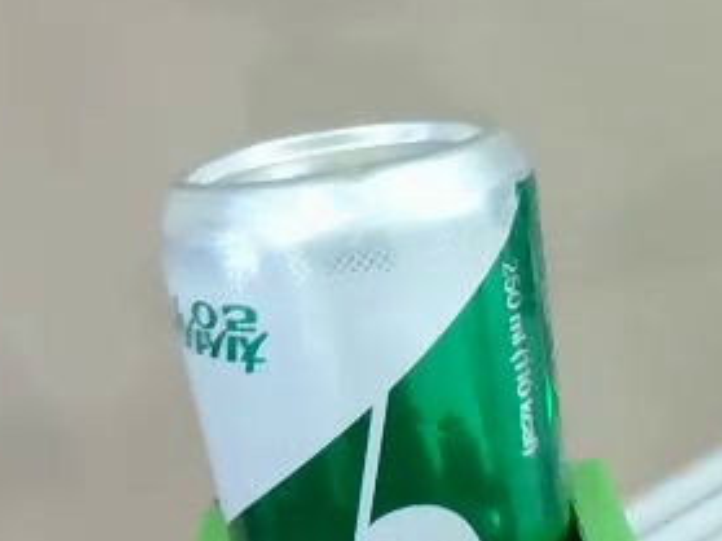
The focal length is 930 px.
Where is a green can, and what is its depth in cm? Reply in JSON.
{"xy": [355, 270], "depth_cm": 10.3}
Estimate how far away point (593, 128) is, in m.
0.424
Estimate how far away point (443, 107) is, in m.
0.411
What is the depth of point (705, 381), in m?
0.461
